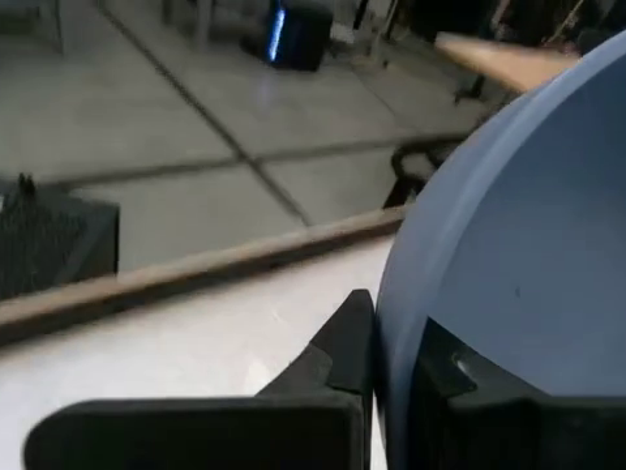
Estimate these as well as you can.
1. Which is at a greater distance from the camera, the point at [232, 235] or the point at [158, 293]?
point at [232, 235]
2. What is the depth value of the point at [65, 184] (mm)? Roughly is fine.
1709
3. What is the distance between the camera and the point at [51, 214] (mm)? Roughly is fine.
822
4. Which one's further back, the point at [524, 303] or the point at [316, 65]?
point at [316, 65]
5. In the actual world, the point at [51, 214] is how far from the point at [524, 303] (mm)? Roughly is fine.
896
